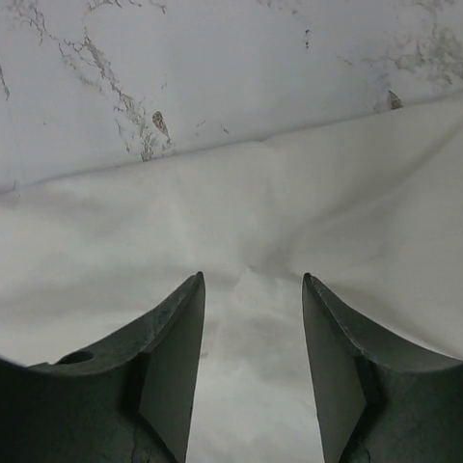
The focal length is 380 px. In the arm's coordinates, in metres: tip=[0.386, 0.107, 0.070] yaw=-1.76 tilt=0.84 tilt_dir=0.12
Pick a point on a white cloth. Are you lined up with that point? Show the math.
White cloth: at (425, 209)
Where the gripper would land if it went straight down: (288, 263)
Gap right in the image ≈ 0.067 m
Gap up in the image ≈ 0.028 m
Image right, in the arm's axes = (cos(yaw), sin(yaw)) = (cos(-1.76), sin(-1.76)) = (-0.188, -0.982)
Image up, in the arm's axes = (-sin(yaw), cos(yaw)) = (0.982, -0.188)
Move = gap right · image right + gap up · image up = 0.067 · (-0.188, -0.982) + 0.028 · (0.982, -0.188) = (0.015, -0.071) m
Goal = tip + move = (0.386, 0.107) + (0.015, -0.071) = (0.401, 0.036) m
Distance to move = √(0.015² + (-0.071)²) = 0.073 m
Lined up (within 0.02 m)? 0.073 ≥ 0.02, so no
